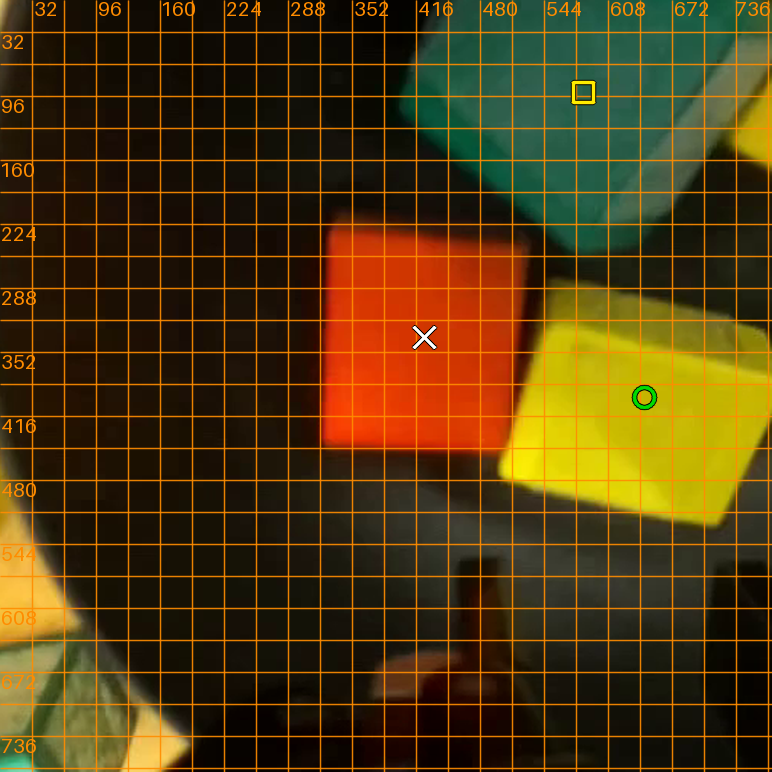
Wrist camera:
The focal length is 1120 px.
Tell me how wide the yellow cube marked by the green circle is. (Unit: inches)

1.4 inches

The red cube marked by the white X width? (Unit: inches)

1.1 inches

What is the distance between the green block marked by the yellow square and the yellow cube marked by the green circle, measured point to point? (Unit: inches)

1.7 inches

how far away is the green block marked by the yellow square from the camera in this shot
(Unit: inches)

5.1 inches

